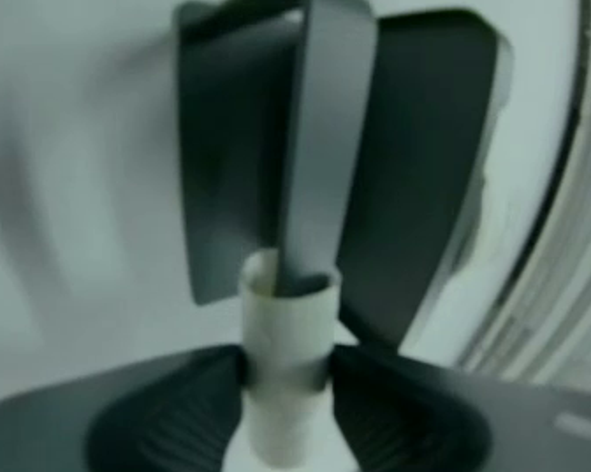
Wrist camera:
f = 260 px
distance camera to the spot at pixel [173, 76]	0.094 m
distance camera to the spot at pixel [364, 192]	0.123 m
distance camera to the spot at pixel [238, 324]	0.185 m
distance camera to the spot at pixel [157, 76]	0.090 m
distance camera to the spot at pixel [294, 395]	0.089 m
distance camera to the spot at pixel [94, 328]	0.124 m
